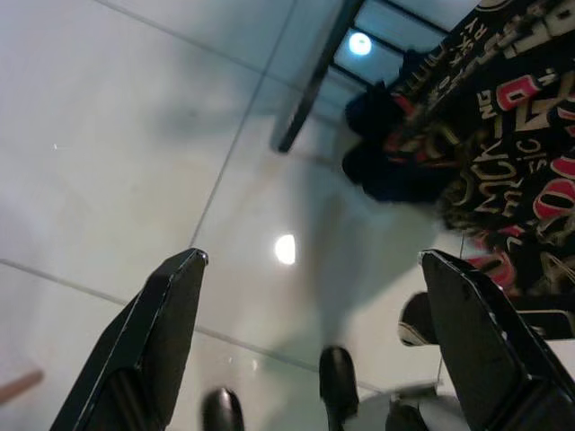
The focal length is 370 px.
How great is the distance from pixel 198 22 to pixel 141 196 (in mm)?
375

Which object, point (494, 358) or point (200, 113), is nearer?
point (494, 358)

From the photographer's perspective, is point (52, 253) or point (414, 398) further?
point (52, 253)

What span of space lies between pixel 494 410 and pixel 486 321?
17 millimetres

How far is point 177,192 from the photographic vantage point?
653 millimetres

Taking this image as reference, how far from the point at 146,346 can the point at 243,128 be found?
659mm

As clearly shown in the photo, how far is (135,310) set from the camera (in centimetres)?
7.6

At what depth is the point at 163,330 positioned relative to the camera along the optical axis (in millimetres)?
77

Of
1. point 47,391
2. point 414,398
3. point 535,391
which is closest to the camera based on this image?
point 535,391

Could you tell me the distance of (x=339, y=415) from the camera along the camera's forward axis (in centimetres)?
58.2

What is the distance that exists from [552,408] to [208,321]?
0.606 m

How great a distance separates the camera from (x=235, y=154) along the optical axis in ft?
2.247

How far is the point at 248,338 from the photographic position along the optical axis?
0.629 m

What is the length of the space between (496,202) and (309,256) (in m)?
0.330

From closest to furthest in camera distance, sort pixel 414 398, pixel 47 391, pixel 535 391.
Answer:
pixel 535 391, pixel 414 398, pixel 47 391

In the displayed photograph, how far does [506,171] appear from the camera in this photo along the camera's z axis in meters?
0.443

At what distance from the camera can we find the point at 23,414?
1.725 ft

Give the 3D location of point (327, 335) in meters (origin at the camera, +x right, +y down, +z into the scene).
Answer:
(0.068, 0.223, 0.662)

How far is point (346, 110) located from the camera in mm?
749

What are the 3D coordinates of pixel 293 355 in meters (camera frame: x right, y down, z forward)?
(0.006, 0.251, 0.641)

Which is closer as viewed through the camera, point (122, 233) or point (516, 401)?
point (516, 401)

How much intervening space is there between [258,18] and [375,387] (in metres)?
0.764

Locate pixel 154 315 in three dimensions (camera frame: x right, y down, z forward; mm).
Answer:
(-28, 21, 75)
